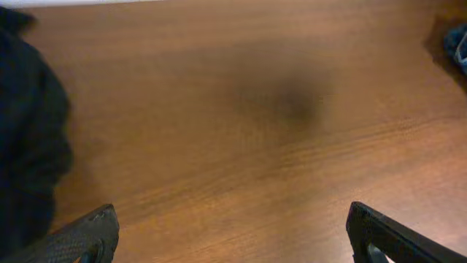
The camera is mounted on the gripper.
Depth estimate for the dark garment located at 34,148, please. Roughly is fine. 0.28 metres
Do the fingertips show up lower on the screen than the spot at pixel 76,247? no
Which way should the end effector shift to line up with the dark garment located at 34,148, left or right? left
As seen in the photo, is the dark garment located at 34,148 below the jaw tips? no
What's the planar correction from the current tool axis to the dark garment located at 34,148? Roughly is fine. 0.24 metres left, 0.07 metres down
